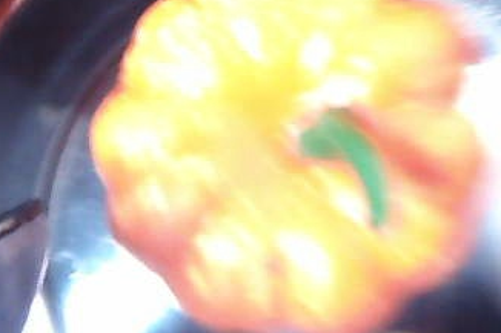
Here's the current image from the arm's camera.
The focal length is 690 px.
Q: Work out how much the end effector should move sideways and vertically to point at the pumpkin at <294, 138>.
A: Right by 0.0 inches; up by 0.7 inches.
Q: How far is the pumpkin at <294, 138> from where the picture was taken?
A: 5.1 inches.
